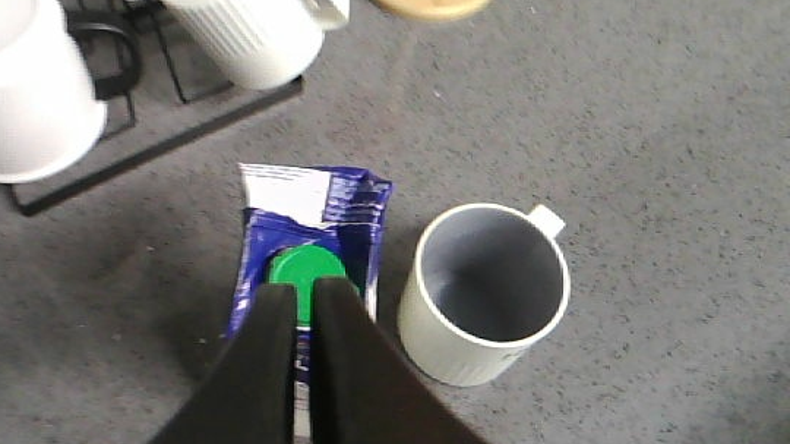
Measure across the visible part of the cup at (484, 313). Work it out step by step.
True size ≈ 10.7 cm
Opposite edges: (484, 204), (484, 381)
Size in pixels = 381 − 204 = 177 px
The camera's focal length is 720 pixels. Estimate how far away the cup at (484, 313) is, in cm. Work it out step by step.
Depth = focal length × true size / size in pixels = 720 × 10.7 / 177 = 43.5 cm
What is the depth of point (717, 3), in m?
0.629
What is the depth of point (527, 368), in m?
0.459
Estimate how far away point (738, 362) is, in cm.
46.1
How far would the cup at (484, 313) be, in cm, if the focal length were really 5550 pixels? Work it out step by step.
Depth = focal length × true size / size in pixels = 5550 × 10.7 / 177 = 335.5 cm
